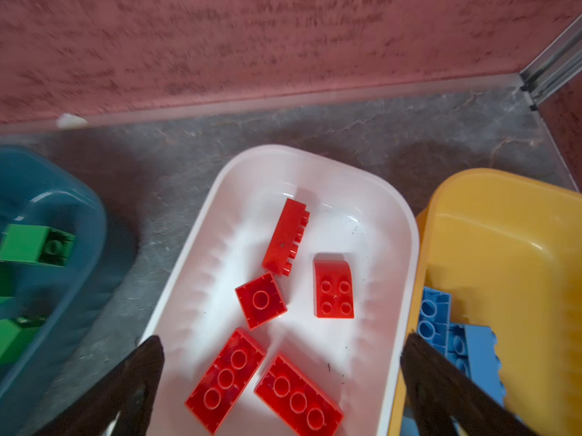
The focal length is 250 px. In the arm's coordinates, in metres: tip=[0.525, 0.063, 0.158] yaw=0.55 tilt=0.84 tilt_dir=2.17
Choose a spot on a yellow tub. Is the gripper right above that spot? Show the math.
Yellow tub: pixel (539, 226)
Where the gripper would land: (285, 330)
Offset right in the image: about 0.230 m
Offset up in the image: about 0.081 m
Image right, in the arm's axes = (cos(yaw), sin(yaw)) = (cos(0.55), sin(0.55)) = (0.853, 0.523)
Image up, in the arm's axes = (-sin(yaw), cos(yaw)) = (-0.523, 0.853)
Move = offset right * image right + offset up * image up = 0.230 * (0.853, 0.523) + 0.081 * (-0.523, 0.853) = (0.154, 0.189) m
Target = tip + move = (0.525, 0.063) + (0.154, 0.189) = (0.679, 0.252) m
Distance to move = sqrt(0.154^2 + 0.189^2) = 0.244 m
Lined up (within 0.02 m)? 0.244 >= 0.02, so no
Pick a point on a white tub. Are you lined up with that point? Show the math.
White tub: pixel (331, 211)
Where the gripper would land: (285, 330)
Offset right in the image: about 0.048 m
Offset up in the image: about 0.105 m
Image right, in the arm's axes = (cos(yaw), sin(yaw)) = (cos(0.55), sin(0.55)) = (0.853, 0.523)
Image up, in the arm's axes = (-sin(yaw), cos(yaw)) = (-0.523, 0.853)
Move = offset right * image right + offset up * image up = 0.048 * (0.853, 0.523) + 0.105 * (-0.523, 0.853) = (-0.014, 0.115) m
Target = tip + move = (0.525, 0.063) + (-0.014, 0.115) = (0.511, 0.178) m
Distance to move = sqrt((-0.014)^2 + 0.115^2) = 0.116 m
Lined up (within 0.02 m)? 0.116 >= 0.02, so no
